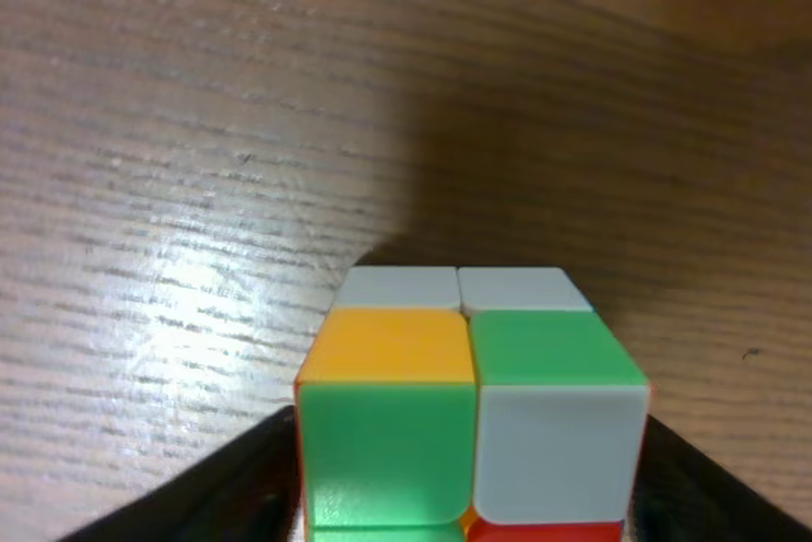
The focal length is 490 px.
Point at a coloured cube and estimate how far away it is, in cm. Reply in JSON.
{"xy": [564, 389], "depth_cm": 6.7}
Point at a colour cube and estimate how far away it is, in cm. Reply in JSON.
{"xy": [474, 389], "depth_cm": 6.6}
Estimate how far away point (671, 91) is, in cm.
10.4
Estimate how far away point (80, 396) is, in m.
0.118
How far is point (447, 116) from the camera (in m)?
0.103
